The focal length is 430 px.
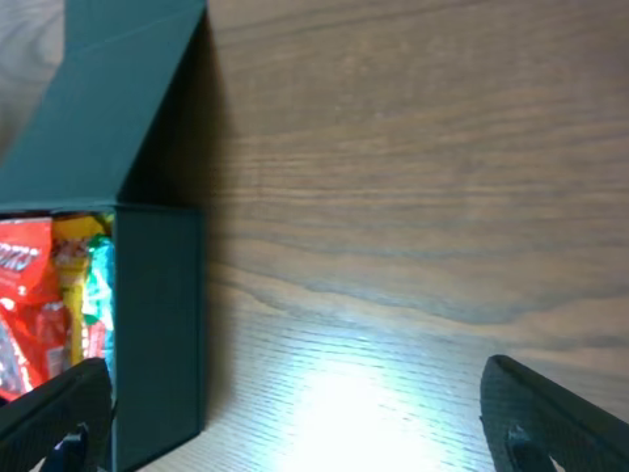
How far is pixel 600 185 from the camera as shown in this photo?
0.212 metres

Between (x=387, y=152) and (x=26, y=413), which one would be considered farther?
(x=387, y=152)

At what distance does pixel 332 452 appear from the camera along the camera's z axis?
280 millimetres

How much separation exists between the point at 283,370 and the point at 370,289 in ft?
0.290

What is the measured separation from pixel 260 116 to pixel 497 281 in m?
0.193

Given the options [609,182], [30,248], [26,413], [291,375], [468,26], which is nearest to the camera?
[26,413]

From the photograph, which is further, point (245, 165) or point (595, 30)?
point (245, 165)

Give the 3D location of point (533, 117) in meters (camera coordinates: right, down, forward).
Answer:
(0.113, -0.061, 0.225)

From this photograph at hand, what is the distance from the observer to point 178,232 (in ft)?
1.015

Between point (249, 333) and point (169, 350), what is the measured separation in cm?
5.9

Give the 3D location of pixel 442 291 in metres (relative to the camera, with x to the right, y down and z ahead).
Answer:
(0.073, 0.032, 0.247)

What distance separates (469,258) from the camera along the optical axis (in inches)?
9.47

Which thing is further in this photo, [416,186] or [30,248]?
[30,248]

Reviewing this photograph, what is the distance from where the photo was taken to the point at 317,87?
0.286m

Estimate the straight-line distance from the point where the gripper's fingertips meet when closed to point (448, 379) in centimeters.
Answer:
17.8

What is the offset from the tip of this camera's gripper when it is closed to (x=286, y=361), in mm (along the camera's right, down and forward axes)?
(-14, 53, 203)

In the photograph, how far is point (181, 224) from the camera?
31.1cm

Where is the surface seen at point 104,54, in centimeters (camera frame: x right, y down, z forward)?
(-19.7, -17.0, 38.3)

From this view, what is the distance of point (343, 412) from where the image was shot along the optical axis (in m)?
0.277

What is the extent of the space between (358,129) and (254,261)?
119 millimetres

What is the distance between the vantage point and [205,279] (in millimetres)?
331

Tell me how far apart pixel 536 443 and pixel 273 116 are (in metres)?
0.267

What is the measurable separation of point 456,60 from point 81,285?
0.317 m

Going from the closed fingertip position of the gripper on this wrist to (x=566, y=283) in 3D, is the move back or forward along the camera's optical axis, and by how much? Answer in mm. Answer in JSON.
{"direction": "forward", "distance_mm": 124}

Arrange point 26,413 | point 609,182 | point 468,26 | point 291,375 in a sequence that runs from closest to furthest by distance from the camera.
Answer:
1. point 26,413
2. point 609,182
3. point 468,26
4. point 291,375

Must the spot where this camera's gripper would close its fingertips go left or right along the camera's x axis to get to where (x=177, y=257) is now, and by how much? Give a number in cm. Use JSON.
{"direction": "left", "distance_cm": 9.5}

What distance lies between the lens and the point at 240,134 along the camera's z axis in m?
0.318
